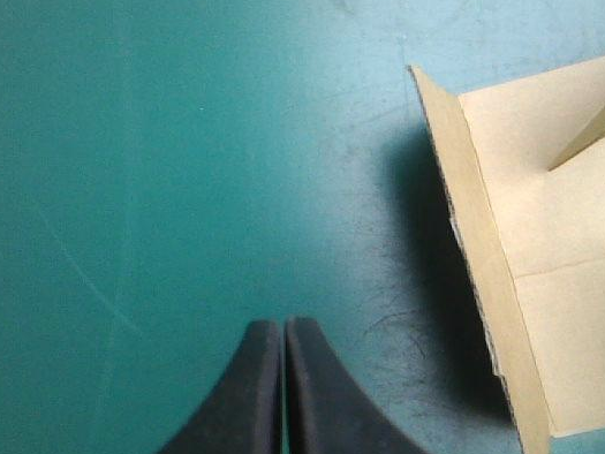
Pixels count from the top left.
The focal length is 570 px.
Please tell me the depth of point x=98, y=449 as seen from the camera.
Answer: 310 millimeters
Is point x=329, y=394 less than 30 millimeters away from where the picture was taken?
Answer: no
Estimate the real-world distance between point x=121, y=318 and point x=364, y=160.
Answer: 160 millimeters
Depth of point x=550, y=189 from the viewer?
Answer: 305 millimeters
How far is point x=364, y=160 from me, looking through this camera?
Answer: 312 millimeters
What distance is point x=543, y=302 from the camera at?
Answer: 302 millimeters
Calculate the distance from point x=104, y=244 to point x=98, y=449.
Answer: 111 millimeters
